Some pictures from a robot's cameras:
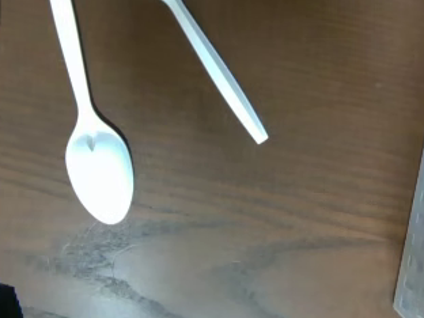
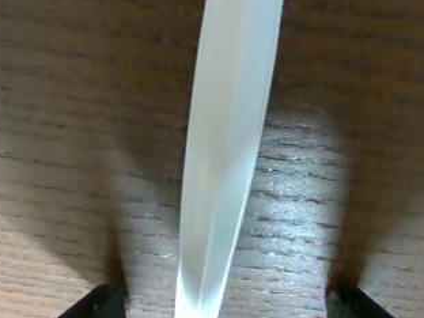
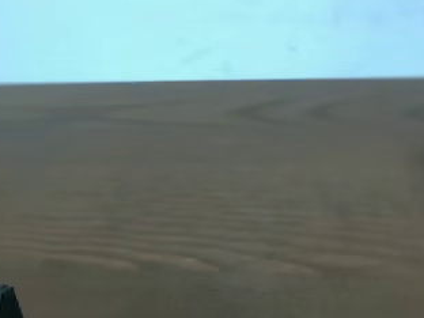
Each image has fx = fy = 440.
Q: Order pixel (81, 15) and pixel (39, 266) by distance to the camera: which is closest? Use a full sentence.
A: Between pixel (81, 15) and pixel (39, 266), the one more in the foreground is pixel (39, 266).
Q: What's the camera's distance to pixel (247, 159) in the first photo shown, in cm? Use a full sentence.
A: Pixel (247, 159) in the first photo shown has a depth from the camera of 27.3cm.
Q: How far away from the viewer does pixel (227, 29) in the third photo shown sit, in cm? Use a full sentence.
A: Judging by eye, pixel (227, 29) in the third photo shown is 56.6cm from the camera.
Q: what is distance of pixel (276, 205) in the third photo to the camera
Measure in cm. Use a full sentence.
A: Along the camera's viewing axis, pixel (276, 205) in the third photo is 38.2cm out.
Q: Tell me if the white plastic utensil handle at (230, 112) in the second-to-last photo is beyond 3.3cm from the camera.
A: Yes.
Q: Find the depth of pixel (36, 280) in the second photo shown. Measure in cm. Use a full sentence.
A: The image puts pixel (36, 280) in the second photo shown at a depth of 9.6cm.
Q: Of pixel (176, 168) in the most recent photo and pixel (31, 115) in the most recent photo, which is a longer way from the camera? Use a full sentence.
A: Between pixel (176, 168) in the most recent photo and pixel (31, 115) in the most recent photo, the object deeper in the scene is pixel (31, 115) in the most recent photo.
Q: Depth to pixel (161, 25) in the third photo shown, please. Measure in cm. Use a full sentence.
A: From the lens, pixel (161, 25) in the third photo shown is about 57.2cm away.
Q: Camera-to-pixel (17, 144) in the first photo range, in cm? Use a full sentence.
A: The range from the camera to pixel (17, 144) in the first photo is 26.0cm.
